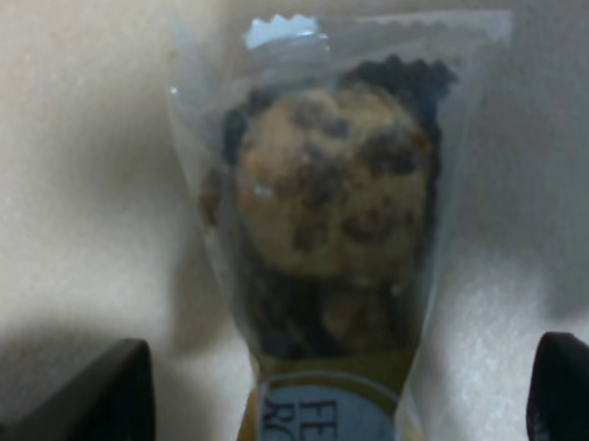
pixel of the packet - column 332, row 239
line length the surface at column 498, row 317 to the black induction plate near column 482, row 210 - Not in the image.
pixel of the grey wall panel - Not in frame.
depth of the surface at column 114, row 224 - 0.12 m.
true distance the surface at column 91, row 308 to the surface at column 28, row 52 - 0.05 m.
